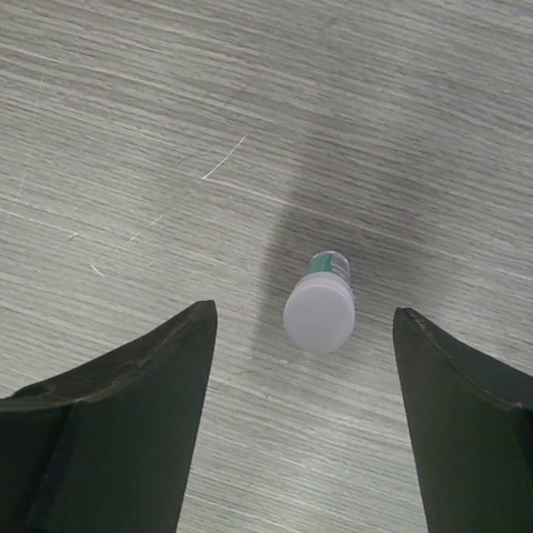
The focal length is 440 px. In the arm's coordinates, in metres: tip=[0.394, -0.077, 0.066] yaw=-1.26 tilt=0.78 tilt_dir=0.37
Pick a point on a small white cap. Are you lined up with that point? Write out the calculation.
Small white cap: pixel (329, 317)
Going straight down, the gripper lands at: (310, 294)
Error right in the image ≈ 0.009 m
Error up in the image ≈ 0.002 m
Image right, in the arm's axes = (cos(yaw), sin(yaw)) = (cos(-1.26), sin(-1.26)) = (0.306, -0.952)
Image up, in the arm's axes = (-sin(yaw), cos(yaw)) = (0.952, 0.306)
Move = error right × image right + error up × image up = 0.009 × (0.306, -0.952) + 0.002 × (0.952, 0.306) = (0.005, -0.008) m
Target = tip + move = (0.394, -0.077) + (0.005, -0.008) = (0.399, -0.085) m
Length of the move = √(0.005² + (-0.008)²) = 0.009 m
Lined up (within 0.02 m)? 0.009 < 0.02, so yes
